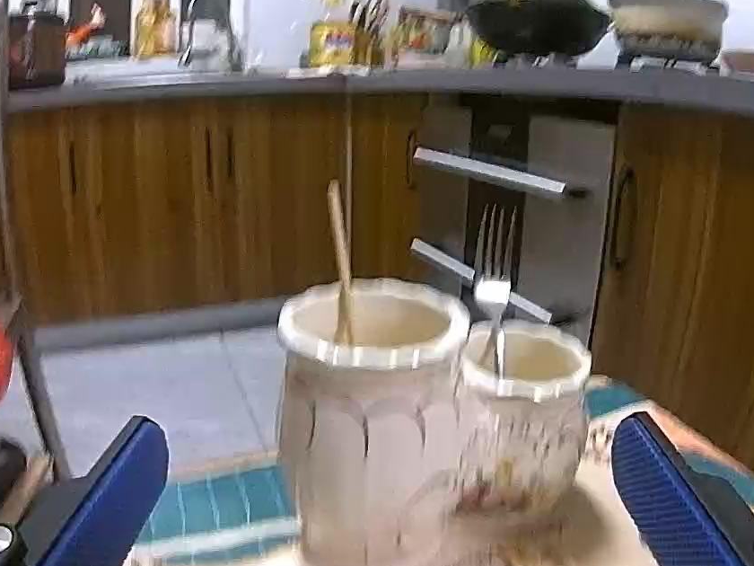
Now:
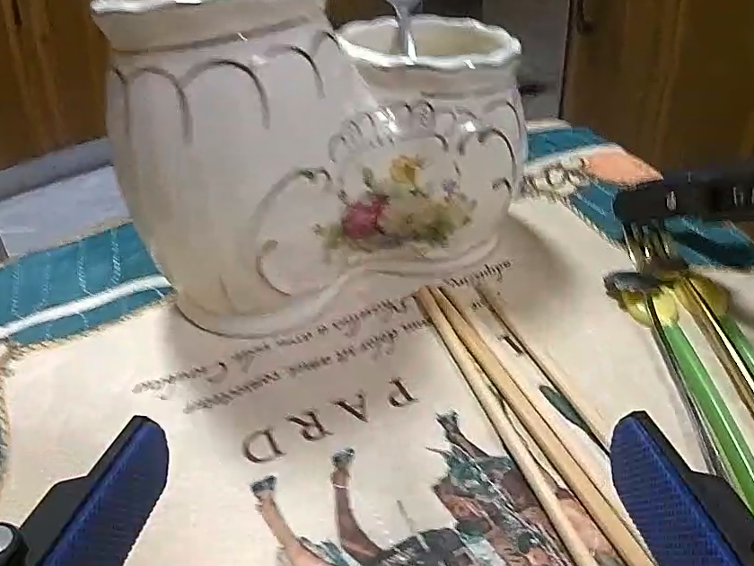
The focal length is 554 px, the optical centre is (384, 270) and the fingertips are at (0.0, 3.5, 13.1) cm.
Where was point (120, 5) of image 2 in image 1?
[313, 346]
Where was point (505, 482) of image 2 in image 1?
out of view
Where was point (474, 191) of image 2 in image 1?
[550, 477]
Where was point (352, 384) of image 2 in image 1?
out of view
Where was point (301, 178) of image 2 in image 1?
[440, 486]
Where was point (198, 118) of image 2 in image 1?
[375, 445]
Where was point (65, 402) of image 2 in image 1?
out of view
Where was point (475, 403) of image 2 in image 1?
out of view
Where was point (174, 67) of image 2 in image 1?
[359, 406]
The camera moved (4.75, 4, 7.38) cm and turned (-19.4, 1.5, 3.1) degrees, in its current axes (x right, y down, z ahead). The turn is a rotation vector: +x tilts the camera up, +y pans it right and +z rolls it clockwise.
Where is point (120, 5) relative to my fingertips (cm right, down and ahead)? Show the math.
Same point in image 1: (313, 346)
Lens distortion: too large to triangulate
Estimated depth ≈ 13.9 cm
Right of the camera ≈ -7.9 cm
Down from the camera ≈ -7.9 cm
From the fingertips = (right, down, depth) - fingertips = (-7.9, -7.9, 13.9) - (0.0, 3.5, 13.1) = (-7.9, -11.4, 0.8) cm
Would closing now pinch that exact spot? no
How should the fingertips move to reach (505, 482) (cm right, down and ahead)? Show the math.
Same point in image 1: out of view, so can't triangulate
Estimated depth ≈ 16.2 cm
Right of the camera ≈ 3.8 cm
Down from the camera ≈ 6.7 cm
From the fingertips = (right, down, depth) - fingertips = (3.8, 6.7, 16.2) - (0.0, 3.5, 13.1) = (3.8, 3.2, 3.1) cm
Would closing now pinch that exact spot? no
